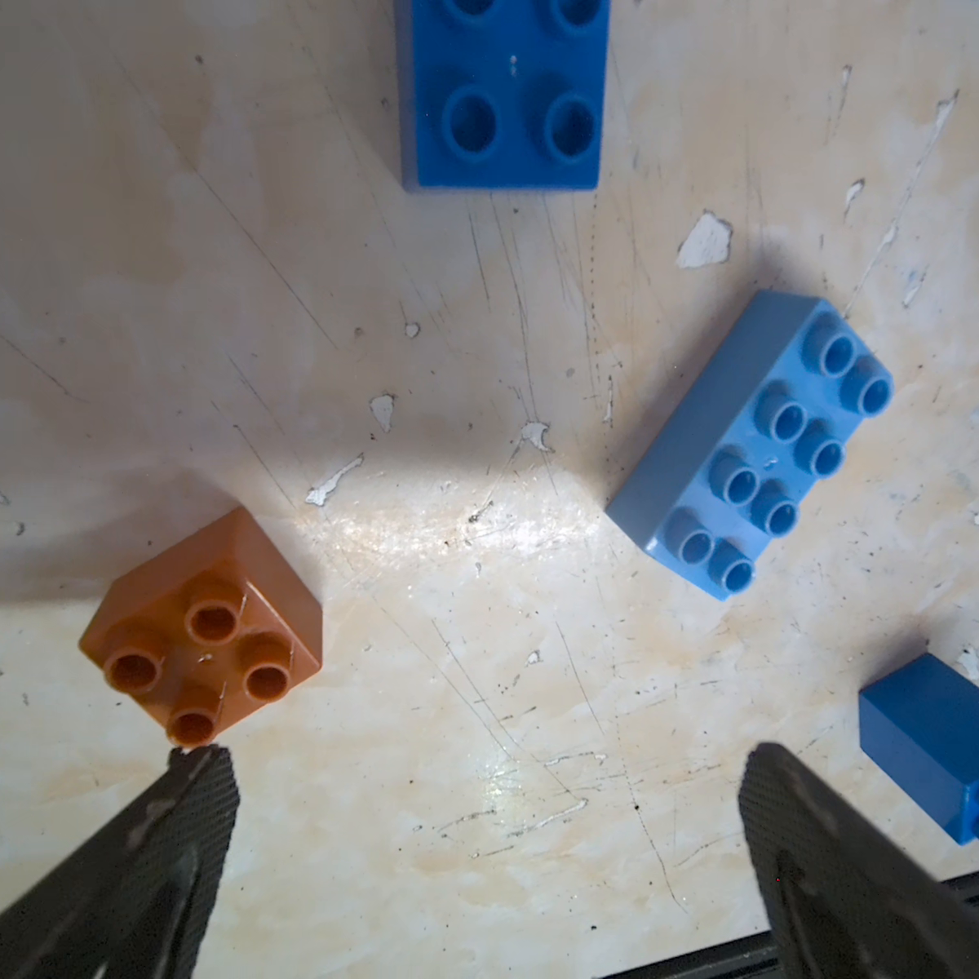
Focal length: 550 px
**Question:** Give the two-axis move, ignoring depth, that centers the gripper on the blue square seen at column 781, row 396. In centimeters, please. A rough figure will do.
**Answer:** Right by 6 cm, then up by 5 cm.

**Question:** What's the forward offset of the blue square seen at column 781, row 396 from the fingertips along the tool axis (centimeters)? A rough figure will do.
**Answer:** 5 cm.

